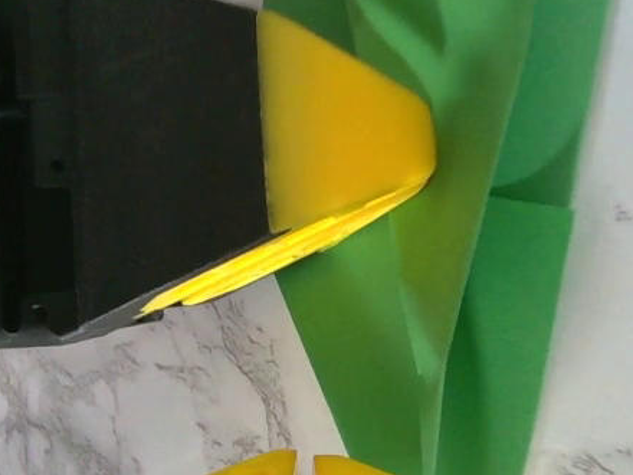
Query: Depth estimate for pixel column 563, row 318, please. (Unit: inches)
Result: 4.2 inches.
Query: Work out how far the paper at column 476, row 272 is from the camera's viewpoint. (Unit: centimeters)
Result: 11.5 centimeters.
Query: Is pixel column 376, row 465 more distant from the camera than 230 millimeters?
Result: No.
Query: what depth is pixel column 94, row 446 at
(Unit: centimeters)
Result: 21.3 centimeters.
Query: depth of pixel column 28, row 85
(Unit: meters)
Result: 0.095 meters.
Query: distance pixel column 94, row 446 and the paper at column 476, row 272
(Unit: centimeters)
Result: 17.1 centimeters.
